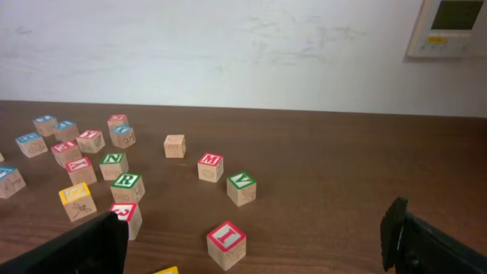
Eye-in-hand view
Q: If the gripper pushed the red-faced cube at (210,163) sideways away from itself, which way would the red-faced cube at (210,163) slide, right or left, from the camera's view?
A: left
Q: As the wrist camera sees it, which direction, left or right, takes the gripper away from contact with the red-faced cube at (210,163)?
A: right
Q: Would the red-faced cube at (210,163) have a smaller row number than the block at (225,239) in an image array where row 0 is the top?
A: yes
